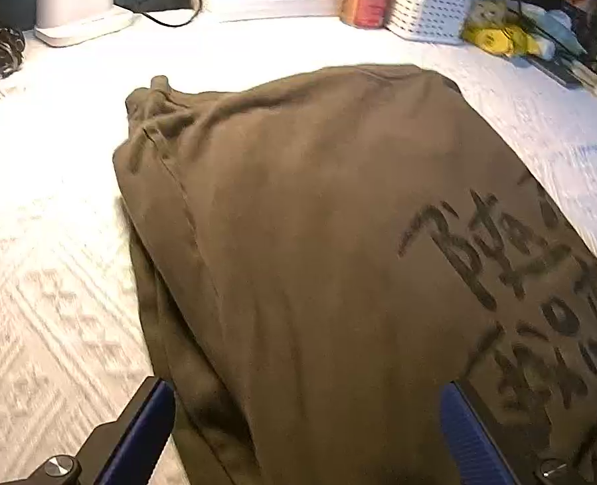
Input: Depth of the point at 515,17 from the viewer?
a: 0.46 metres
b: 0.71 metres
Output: a
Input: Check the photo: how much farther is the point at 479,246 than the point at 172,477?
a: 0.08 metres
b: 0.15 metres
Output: a
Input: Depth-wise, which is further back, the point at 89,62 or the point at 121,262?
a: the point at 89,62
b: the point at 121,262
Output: a
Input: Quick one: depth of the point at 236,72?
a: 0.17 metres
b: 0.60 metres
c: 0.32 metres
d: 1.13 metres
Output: c
